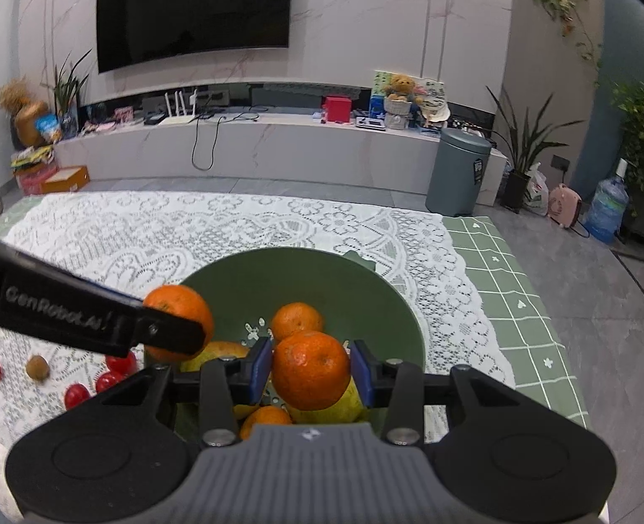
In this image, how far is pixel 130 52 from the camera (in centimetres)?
126.2

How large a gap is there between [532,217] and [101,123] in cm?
283.4

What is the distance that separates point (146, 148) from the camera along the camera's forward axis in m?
1.488

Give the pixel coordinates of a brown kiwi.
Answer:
(37, 367)

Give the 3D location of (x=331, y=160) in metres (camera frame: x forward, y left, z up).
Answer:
(1.518, -0.050, 0.510)

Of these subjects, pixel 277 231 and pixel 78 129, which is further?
pixel 78 129

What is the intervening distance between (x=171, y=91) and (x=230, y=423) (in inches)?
78.21

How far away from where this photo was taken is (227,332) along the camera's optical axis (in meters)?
0.279

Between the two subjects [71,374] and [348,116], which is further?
[348,116]

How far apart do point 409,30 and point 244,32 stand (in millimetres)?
851

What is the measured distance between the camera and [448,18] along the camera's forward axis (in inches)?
47.34

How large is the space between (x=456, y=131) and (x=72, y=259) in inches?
58.22

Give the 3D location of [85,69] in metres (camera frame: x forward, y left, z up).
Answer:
(1.354, 1.571, 1.322)

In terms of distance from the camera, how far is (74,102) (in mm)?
1452

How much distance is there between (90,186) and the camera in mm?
1549

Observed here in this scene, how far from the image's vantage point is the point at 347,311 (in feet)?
0.928

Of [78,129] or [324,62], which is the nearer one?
[324,62]

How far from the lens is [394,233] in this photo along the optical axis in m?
0.471
